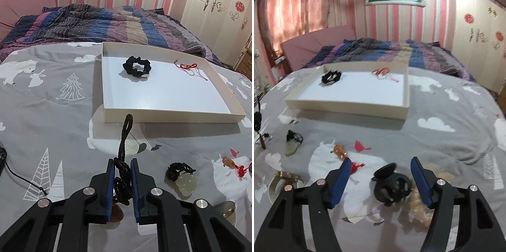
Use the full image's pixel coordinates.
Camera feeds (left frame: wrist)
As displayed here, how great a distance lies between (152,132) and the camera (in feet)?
0.769

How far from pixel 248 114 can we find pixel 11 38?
5.668ft

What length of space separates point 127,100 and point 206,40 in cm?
270.9

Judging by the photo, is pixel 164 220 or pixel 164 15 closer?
pixel 164 220

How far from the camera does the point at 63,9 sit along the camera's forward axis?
1.303 meters

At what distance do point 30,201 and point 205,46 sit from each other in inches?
67.17

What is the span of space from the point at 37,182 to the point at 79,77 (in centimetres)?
21.8

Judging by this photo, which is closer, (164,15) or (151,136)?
(151,136)

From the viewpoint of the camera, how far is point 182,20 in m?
1.791

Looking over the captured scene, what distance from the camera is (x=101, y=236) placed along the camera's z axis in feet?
0.445

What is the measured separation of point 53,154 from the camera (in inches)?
7.29

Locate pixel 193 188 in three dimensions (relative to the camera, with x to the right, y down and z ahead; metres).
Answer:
(0.096, 0.089, 0.183)

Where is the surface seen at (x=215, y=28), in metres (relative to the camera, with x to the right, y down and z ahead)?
(1.577, -1.697, 1.801)

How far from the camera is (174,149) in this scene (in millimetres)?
222

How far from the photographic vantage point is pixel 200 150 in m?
0.228

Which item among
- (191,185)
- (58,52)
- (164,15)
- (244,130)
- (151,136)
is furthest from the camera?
(164,15)

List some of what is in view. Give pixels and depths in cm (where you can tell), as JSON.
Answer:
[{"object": "shallow white cardboard tray", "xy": [170, 116], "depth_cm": 23.3}, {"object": "black braided cord", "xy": [123, 173]}]

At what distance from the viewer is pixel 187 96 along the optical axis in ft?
1.013
